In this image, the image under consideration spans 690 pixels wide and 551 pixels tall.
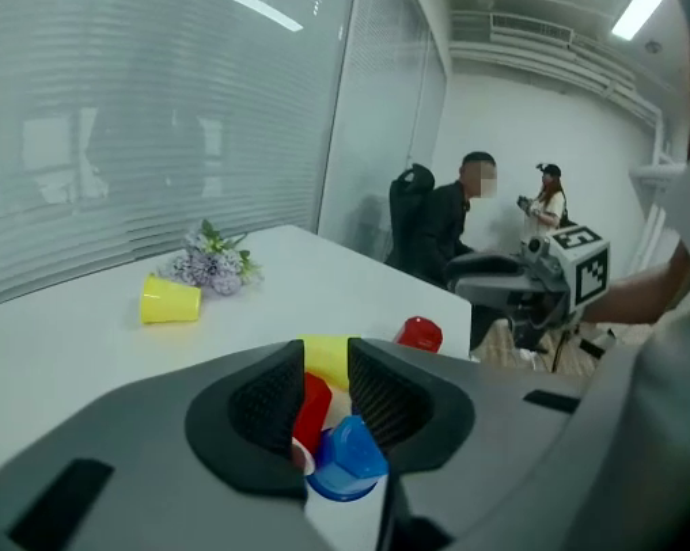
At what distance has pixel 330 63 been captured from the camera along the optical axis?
486 mm

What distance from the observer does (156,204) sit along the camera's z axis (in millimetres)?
315

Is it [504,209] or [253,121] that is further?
[504,209]

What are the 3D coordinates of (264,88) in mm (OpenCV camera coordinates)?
(-201, -482, 374)

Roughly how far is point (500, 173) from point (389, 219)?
1859mm

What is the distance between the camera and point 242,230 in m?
0.551

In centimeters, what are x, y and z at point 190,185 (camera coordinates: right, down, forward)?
(-35.1, -19.9, 36.1)

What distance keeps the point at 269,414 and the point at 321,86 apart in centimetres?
82.1

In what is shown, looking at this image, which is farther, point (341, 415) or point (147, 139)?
point (147, 139)

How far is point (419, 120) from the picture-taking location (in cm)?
142.7

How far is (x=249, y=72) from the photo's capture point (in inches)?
12.50

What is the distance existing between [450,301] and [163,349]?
52.5 cm

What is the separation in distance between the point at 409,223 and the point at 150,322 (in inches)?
43.39

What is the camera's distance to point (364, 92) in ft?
2.324

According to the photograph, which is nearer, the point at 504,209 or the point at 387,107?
the point at 387,107

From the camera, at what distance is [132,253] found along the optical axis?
1.015ft

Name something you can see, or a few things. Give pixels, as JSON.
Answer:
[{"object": "blue cup", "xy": [345, 456]}]

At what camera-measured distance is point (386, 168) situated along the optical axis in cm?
124.1
